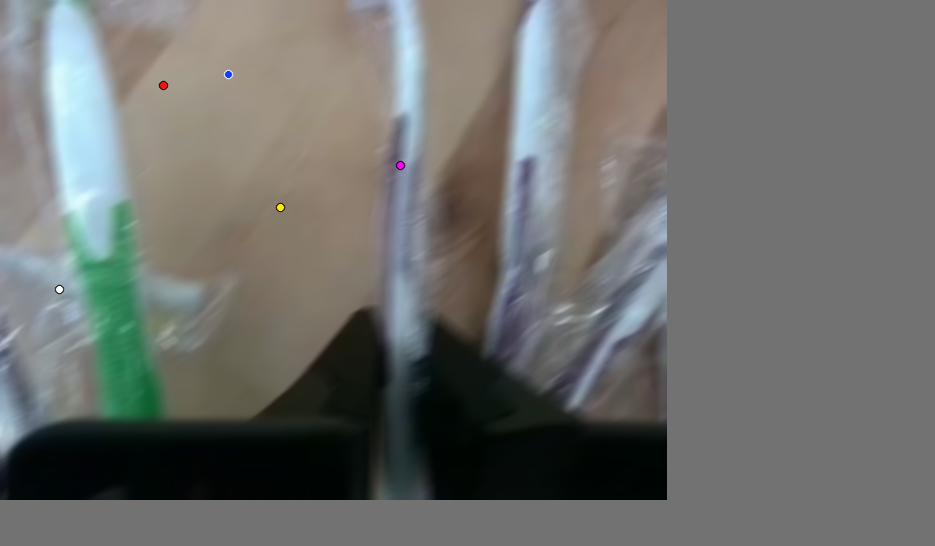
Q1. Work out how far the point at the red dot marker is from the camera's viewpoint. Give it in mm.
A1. 121 millimetres

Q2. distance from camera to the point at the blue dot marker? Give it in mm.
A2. 120 millimetres

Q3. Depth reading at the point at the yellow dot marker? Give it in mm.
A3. 112 millimetres

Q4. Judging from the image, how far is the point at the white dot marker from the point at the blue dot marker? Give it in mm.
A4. 67 millimetres

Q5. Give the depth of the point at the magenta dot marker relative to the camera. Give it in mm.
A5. 105 millimetres

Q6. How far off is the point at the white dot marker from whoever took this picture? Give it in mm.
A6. 106 millimetres

